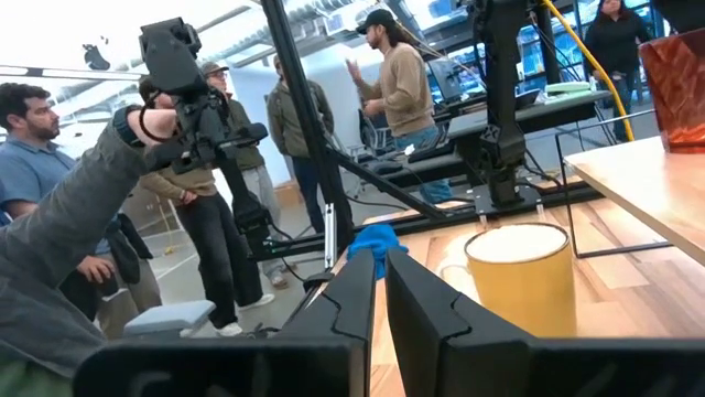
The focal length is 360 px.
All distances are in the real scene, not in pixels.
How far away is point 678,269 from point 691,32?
0.841 ft

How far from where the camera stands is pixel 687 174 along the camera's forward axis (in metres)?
0.295

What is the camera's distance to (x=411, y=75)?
2.036 metres

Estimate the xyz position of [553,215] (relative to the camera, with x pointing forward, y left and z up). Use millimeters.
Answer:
(638, -367, -26)

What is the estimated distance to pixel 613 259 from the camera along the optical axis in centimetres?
46.1

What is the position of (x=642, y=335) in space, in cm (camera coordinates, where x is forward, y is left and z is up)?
(33.3, -27.6, -12.7)

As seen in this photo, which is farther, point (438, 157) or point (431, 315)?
point (438, 157)

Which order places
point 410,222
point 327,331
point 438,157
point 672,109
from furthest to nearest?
point 438,157, point 410,222, point 672,109, point 327,331

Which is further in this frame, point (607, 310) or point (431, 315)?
point (607, 310)

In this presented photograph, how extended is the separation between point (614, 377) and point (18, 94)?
209.1 centimetres

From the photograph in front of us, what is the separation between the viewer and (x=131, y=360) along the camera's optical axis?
0.113ft

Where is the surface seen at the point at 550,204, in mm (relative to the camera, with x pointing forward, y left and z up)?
(691, -390, -7)

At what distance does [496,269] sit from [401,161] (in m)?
0.986

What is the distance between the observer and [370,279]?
0.266ft

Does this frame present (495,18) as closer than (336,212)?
Yes

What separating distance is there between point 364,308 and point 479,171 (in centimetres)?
73.8

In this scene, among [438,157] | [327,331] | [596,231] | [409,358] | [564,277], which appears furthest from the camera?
[438,157]

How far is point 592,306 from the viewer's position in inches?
15.35

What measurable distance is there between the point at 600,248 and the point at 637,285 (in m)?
0.098

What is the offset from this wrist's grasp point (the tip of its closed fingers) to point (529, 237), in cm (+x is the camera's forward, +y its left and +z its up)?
(22.6, -15.9, -1.6)

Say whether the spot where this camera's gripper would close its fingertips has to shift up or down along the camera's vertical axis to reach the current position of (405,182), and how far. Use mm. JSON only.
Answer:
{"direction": "up", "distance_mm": 79}

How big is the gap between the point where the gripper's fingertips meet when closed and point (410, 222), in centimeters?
70.6

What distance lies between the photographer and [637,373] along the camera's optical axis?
1.37 inches

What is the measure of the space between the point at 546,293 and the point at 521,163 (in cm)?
46.0

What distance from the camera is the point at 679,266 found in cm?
41.5

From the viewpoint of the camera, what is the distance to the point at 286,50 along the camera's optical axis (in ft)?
2.383

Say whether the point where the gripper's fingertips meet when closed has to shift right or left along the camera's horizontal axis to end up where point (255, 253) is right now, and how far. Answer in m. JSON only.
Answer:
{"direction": "left", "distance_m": 0.253}
